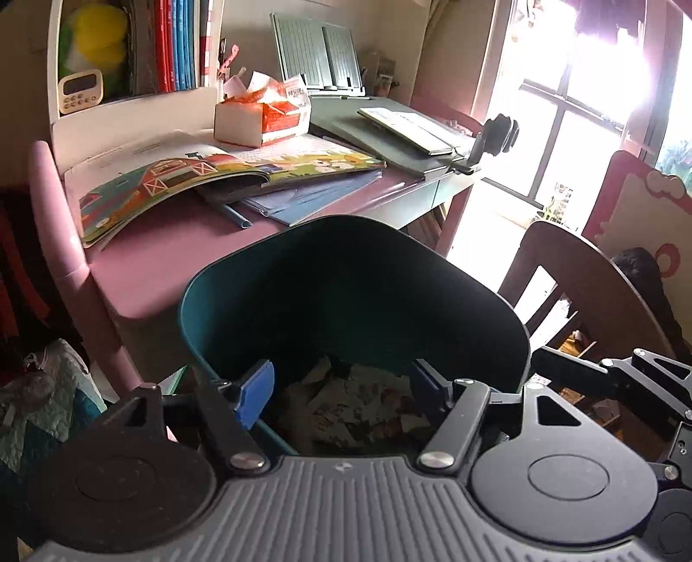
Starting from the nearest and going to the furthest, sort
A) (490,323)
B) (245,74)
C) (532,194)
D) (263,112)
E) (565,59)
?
1. (490,323)
2. (263,112)
3. (245,74)
4. (565,59)
5. (532,194)

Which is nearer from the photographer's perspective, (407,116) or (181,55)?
(181,55)

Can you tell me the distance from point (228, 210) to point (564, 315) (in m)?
0.441

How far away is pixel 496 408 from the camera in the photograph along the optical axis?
83 mm

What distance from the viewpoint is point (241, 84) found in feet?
1.886

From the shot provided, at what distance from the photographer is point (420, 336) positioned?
13.05 inches

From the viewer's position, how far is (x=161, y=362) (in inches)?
8.76

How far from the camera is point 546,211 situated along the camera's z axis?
2206mm

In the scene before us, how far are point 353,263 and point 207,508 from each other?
0.293m

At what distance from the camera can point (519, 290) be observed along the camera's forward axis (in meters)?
0.443

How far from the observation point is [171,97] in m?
0.398

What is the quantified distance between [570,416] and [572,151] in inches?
108.38

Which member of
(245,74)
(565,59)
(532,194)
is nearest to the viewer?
(245,74)

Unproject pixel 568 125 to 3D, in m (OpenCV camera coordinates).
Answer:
(1.748, -1.243, 1.807)

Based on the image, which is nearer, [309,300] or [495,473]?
[495,473]

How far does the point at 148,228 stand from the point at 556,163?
2758 millimetres

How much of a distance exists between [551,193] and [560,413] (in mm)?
2778

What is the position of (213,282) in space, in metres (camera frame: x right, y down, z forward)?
(-0.090, -0.003, 0.216)

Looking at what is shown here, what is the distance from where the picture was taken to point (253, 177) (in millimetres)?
291

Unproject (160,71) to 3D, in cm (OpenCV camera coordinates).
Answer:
(-27.7, -32.9, 35.4)

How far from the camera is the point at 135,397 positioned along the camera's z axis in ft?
0.255

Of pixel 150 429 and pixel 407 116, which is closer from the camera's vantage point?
pixel 150 429

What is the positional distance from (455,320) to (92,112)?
0.547 metres
